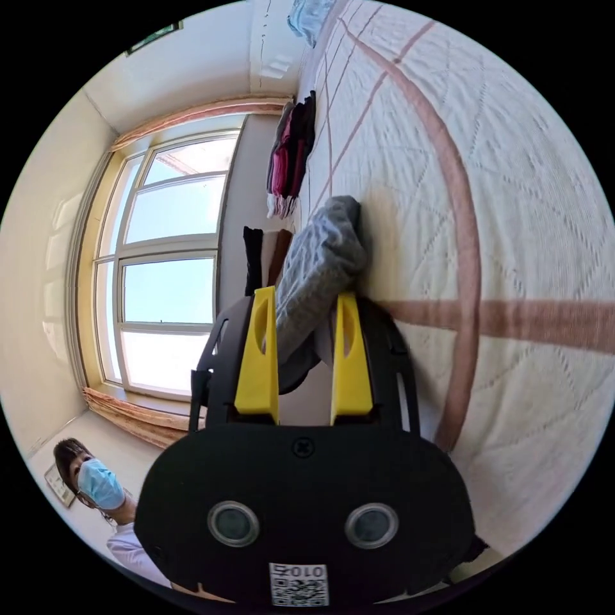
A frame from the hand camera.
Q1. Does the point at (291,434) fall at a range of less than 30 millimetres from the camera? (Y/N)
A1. N

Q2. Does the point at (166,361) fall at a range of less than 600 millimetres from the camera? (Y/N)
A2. N

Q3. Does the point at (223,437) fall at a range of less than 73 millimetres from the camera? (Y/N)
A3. Y

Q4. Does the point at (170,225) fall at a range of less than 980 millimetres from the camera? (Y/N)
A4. N

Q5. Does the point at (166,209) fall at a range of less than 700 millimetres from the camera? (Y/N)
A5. N

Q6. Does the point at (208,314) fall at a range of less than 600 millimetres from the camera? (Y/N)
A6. N

